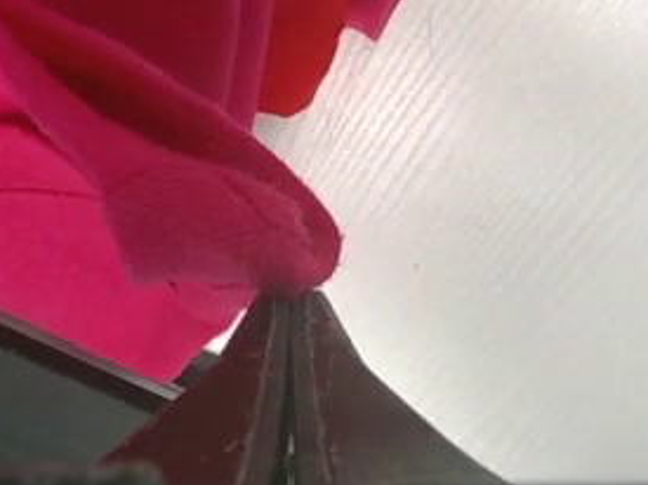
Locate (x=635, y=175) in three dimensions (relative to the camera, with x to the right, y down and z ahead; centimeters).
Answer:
(10.2, -2.2, 30.9)

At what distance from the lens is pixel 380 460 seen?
3.23 inches

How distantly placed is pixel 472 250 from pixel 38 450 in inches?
7.66

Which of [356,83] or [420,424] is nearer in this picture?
[420,424]

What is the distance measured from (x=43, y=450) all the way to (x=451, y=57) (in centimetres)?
22.8

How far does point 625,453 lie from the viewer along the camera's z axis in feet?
1.216

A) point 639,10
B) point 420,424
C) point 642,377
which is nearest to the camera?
point 420,424

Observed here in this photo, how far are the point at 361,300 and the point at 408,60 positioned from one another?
0.303 feet

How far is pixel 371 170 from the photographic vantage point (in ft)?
1.020

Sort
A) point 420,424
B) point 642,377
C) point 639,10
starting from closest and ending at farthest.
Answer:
point 420,424
point 639,10
point 642,377

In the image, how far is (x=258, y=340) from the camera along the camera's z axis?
0.389ft

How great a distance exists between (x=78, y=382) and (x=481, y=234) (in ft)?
0.543

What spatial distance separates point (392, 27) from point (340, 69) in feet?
0.070

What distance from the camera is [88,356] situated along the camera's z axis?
35.6 centimetres

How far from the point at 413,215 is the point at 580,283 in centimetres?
6.5

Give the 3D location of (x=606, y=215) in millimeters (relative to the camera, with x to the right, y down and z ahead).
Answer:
(95, -10, 317)

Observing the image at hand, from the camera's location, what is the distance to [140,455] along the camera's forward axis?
0.083m

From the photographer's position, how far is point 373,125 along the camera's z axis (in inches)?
11.92

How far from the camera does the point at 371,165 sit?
310mm

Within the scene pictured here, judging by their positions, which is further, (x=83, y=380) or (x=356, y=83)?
(x=83, y=380)

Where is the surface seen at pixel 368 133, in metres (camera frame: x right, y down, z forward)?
(0.014, -0.036, 0.304)

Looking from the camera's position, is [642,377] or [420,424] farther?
[642,377]

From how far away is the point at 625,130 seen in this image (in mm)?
301
